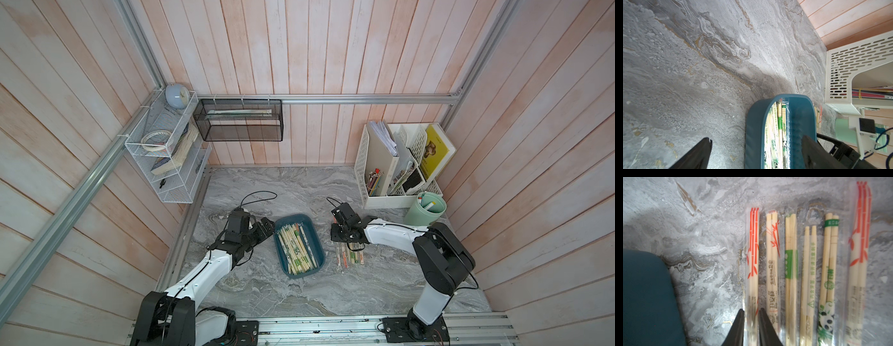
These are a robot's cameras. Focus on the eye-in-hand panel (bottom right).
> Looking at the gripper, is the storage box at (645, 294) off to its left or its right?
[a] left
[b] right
[a] left
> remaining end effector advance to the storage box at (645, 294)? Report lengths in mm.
9 millimetres
